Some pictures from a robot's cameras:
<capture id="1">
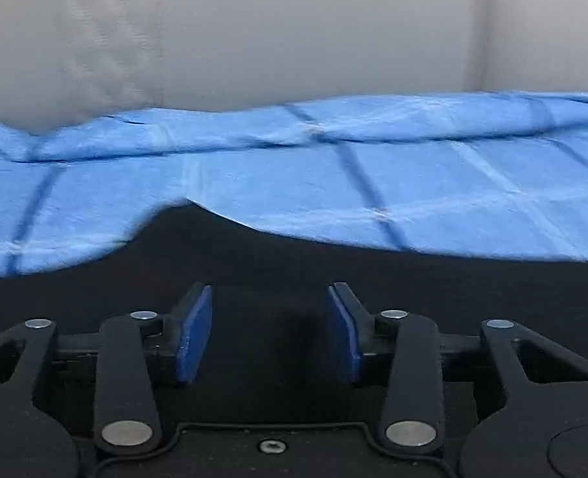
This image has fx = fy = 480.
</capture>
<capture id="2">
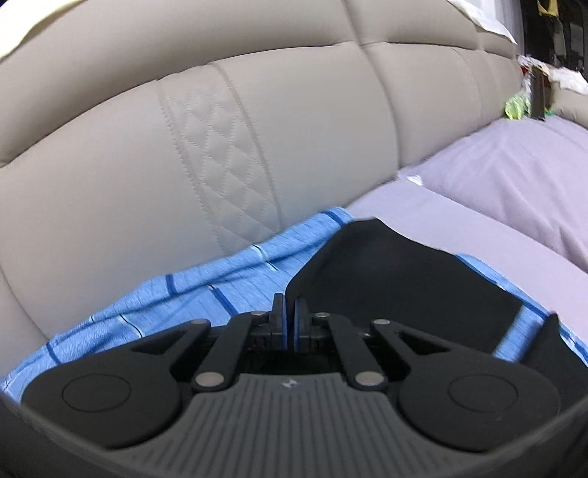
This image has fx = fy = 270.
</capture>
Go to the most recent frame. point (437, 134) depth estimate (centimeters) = 50.2
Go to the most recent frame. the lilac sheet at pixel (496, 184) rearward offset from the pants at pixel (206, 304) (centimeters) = 11.3
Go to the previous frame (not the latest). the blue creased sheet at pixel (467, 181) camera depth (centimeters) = 32.5
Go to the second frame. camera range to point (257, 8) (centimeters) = 29.4
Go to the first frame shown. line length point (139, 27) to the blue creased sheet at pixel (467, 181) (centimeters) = 27.7
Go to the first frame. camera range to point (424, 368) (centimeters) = 8.3
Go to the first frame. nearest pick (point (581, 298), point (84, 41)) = point (581, 298)
